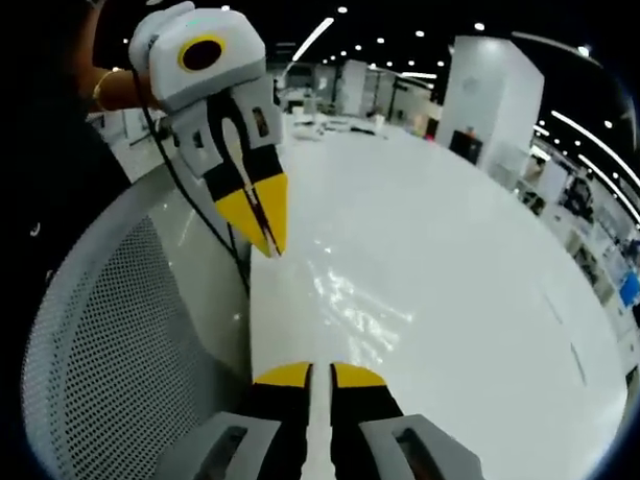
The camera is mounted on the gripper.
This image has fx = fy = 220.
Give a pixel on a white table, and its distance along the optical axis in centimetres. [453, 281], 29.3 cm
Please tell me the depth of the point at [359, 86] as seen from the camera. (Unit: centimetres) Approximately 408.1 cm.
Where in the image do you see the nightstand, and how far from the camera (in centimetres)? Not in frame.
